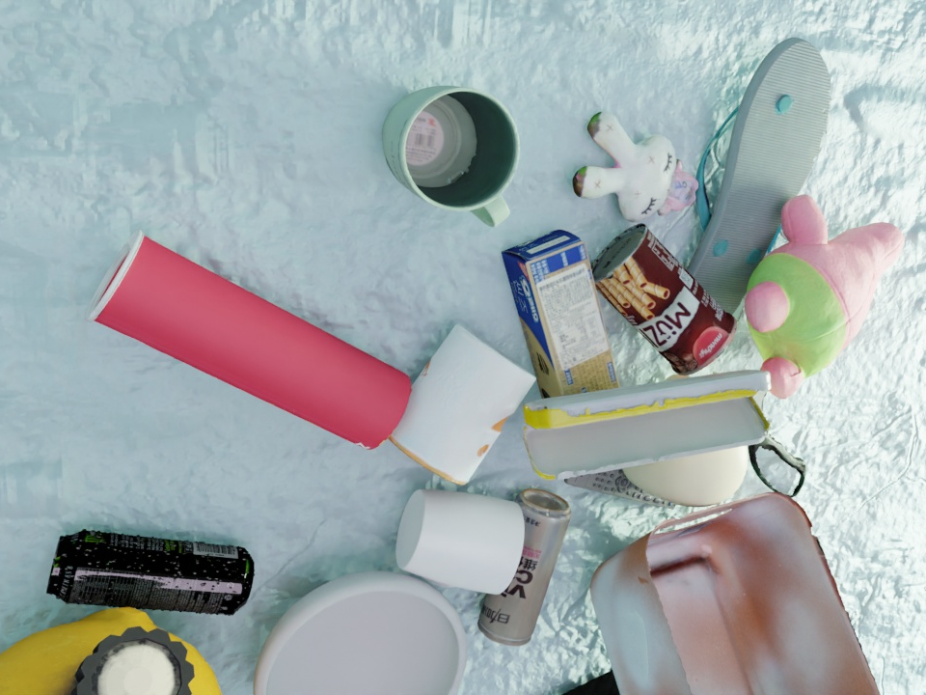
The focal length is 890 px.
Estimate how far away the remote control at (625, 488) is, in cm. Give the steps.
Edges: (565, 478), (673, 505)
Actual size parallel to the image plane ≈ 10.7 cm
Size in the image = √((673 - 565)² + (505 - 478)²) = 111 px
Distance = focal length · actual size / size in the image = 890 · 10.7 / 111 = 85.8 cm
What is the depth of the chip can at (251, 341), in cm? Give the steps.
Edges: (108, 273), (401, 419)
Actual size parallel to the image plane ≈ 23.9 cm
Size in the image = √((401 - 108)² + (419 - 273)²) = 327 px
Distance = focal length · actual size / size in the image = 890 · 23.9 / 327 = 65.0 cm
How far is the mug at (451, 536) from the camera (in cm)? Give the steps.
Edges: (398, 529), (522, 551)
Actual size parallel to the image plane ≈ 10.9 cm
Size in the image = √((522 - 398)² + (551 - 529)²) = 126 px
Distance = focal length · actual size / size in the image = 890 · 10.9 / 126 = 77.0 cm
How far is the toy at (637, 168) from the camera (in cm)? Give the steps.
Edges: (589, 134), (697, 180)
Actual size parallel to the image plane ≈ 10.0 cm
Size in the image = √((697 - 589)² + (180 - 134)²) = 117 px
Distance = focal length · actual size / size in the image = 890 · 10.0 / 117 = 76.1 cm
